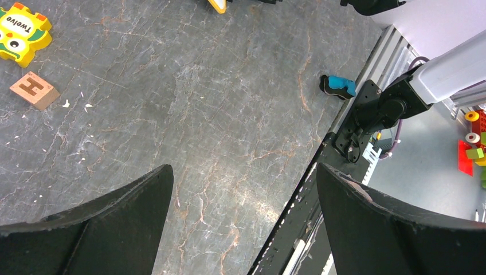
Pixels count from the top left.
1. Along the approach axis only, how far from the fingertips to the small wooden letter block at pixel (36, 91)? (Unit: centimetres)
14.6
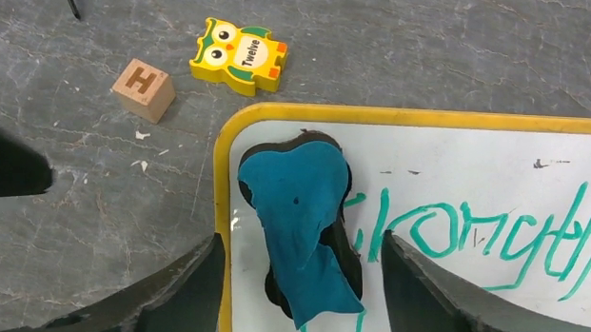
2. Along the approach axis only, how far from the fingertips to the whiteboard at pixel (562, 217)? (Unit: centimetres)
2.6
